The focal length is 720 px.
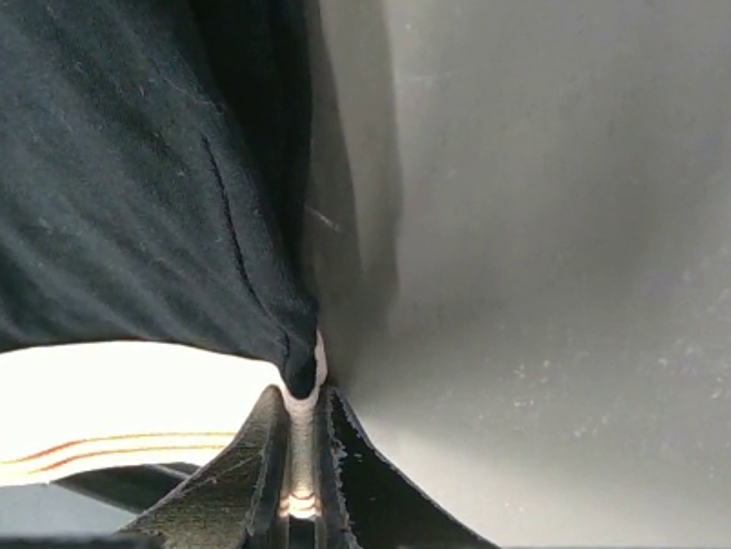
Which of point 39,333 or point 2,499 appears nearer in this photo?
point 39,333

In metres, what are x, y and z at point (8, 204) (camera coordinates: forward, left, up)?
(0.132, 0.068, 0.013)

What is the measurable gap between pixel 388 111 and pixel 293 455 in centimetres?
5.1

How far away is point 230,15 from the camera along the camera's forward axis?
0.319 feet

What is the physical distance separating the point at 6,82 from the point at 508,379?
0.325 ft

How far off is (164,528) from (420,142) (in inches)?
2.46

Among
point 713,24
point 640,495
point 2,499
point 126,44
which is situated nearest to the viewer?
point 713,24

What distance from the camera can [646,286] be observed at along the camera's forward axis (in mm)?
105

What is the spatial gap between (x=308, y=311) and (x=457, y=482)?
0.178 feet

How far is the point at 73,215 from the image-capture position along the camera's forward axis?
12.7 centimetres

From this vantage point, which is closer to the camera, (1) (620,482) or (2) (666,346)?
(2) (666,346)

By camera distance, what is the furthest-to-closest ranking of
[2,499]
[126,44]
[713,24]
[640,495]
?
[2,499] → [640,495] → [126,44] → [713,24]

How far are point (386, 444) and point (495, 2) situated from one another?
0.315ft

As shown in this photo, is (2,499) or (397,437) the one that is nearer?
(397,437)

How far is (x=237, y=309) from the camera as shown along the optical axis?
0.128 meters

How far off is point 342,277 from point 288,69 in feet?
0.130

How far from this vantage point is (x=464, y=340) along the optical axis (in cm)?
12.5

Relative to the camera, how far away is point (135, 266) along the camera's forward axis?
12.9cm

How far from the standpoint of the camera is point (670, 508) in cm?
13.2

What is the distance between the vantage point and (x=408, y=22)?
0.308 feet

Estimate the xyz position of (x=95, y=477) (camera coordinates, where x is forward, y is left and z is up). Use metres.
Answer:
(0.236, 0.093, -0.069)

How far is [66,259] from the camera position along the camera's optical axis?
0.444 feet

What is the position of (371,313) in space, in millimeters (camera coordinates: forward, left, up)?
(130, -1, -7)
